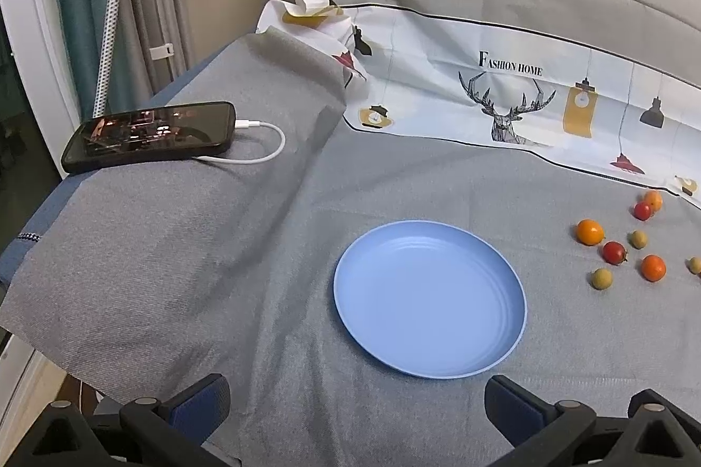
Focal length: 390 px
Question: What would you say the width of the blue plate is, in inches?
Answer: 8 inches

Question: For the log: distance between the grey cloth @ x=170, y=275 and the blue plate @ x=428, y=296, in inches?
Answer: 10 inches

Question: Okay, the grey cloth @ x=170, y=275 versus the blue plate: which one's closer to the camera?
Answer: the grey cloth

